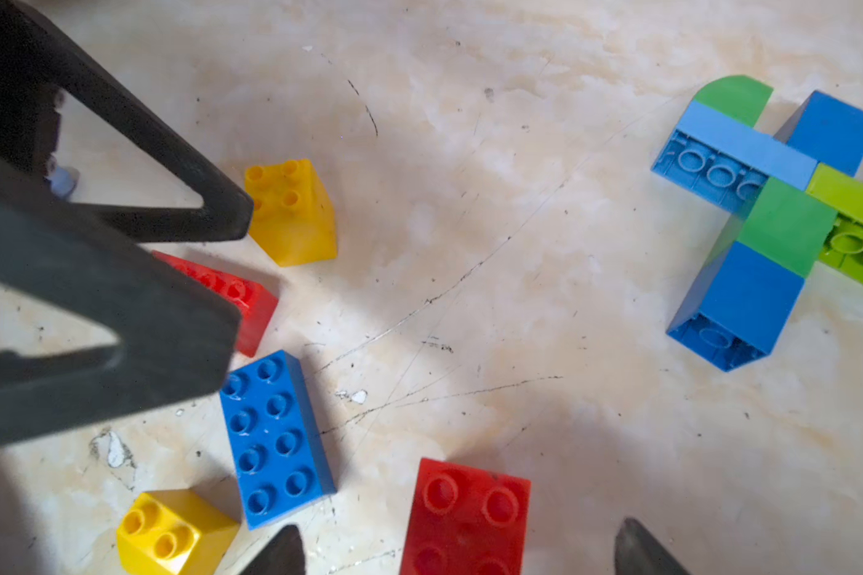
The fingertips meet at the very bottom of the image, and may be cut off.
Prompt: Please report the distance between the lens and the red square brick. (in mm) Just the number.
Response: 109

Prompt: how much to nudge the hand left or right for the red square brick
(in mm)
Response: 3 to the right

